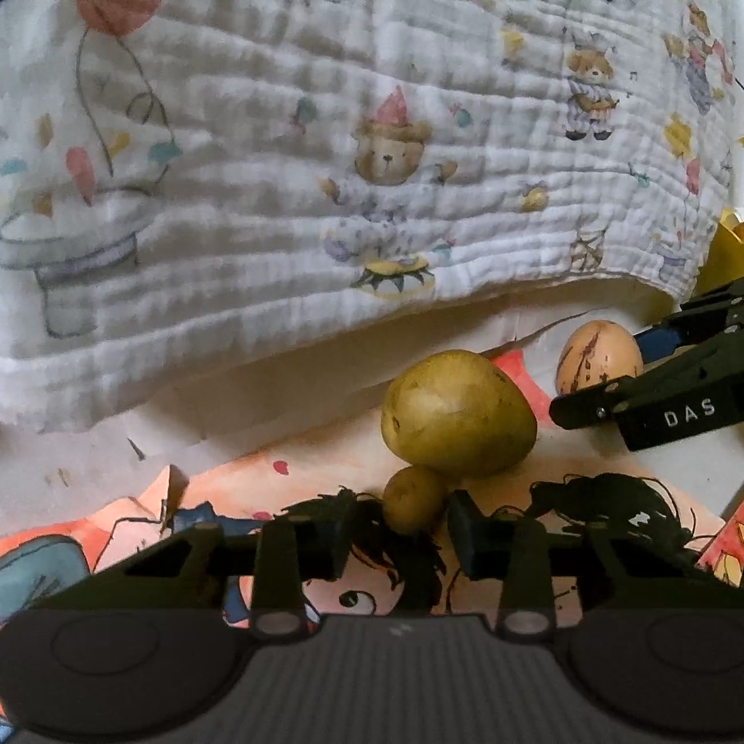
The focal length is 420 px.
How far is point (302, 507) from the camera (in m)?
0.176
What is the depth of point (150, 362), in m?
0.082
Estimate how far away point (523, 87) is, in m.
0.140
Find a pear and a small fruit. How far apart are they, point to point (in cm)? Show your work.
Pear: at (459, 414), depth ~ 16.3 cm
Small fruit: at (413, 497), depth ~ 15.9 cm
Offset across the image ~ 3.6 cm
Depth offset = 16.3 - 15.9 = 0.4 cm
Total distance = sqrt(offset across the image**2 + depth offset**2) = sqrt(3.6**2 + 0.4**2) = 3.6 cm
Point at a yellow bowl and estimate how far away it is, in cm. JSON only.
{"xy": [733, 258], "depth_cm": 24.4}
